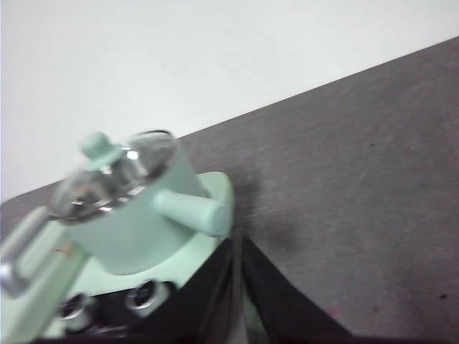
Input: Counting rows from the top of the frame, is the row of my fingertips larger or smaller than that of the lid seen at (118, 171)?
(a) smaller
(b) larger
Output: b
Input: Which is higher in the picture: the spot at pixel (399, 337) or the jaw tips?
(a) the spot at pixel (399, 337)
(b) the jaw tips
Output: b
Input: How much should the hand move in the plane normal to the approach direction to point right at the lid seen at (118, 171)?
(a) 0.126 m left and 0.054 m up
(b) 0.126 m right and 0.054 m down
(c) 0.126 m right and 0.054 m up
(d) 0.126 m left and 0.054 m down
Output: d
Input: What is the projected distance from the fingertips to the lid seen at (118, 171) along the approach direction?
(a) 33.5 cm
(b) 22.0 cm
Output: b
